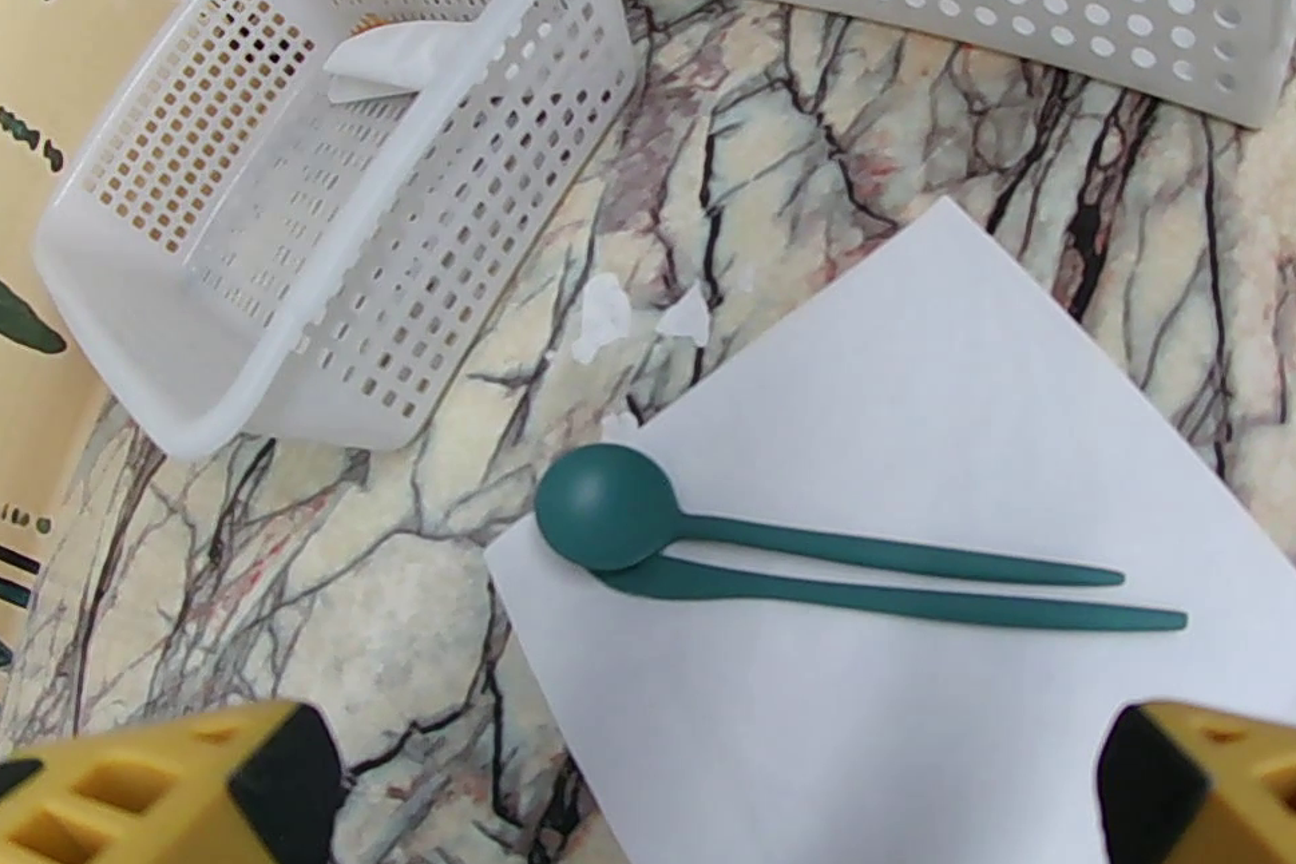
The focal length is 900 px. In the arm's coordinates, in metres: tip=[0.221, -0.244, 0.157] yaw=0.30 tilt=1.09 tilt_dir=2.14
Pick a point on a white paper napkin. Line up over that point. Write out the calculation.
White paper napkin: at (848, 805)
Going straight down, the gripper lands at: (936, 766)
Error right in the picture ≈ -0.024 m
Error up in the picture ≈ -0.008 m
Picture right, in the arm's axes = (cos(yaw), sin(yaw)) = (cos(0.30), sin(0.30)) = (0.955, 0.296)
Picture up, in the arm's axes = (-sin(yaw), cos(yaw)) = (-0.296, 0.955)
Move = error right × picture right + error up × picture up = -0.024 × (0.955, 0.296) + (-0.008) × (-0.296, 0.955) = (-0.021, -0.015) m
New position = tip + move = (0.221, -0.244) + (-0.021, -0.015) = (0.200, -0.259) m
Length of the move = √((-0.021)² + (-0.015)²) = 0.026 m
Lined up before the move (within 0.02 m)? 0.026 ≥ 0.02, so no
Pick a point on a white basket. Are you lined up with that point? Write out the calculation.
White basket: at (260, 254)
Going straight down, the gripper lands at: (936, 766)
Error right in the picture ≈ -0.324 m
Error up in the picture ≈ 0.263 m
Picture right, in the arm's axes = (cos(yaw), sin(yaw)) = (cos(0.30), sin(0.30)) = (0.955, 0.296)
Picture up, in the arm's axes = (-sin(yaw), cos(yaw)) = (-0.296, 0.955)
Move = error right × picture right + error up × picture up = -0.324 × (0.955, 0.296) + 0.263 × (-0.296, 0.955) = (-0.387, 0.155) m
New position = tip + move = (0.221, -0.244) + (-0.387, 0.155) = (-0.166, -0.089) m
Length of the move = √((-0.387)² + 0.155²) = 0.417 m
Lined up (within 0.02 m)? 0.417 ≥ 0.02, so no
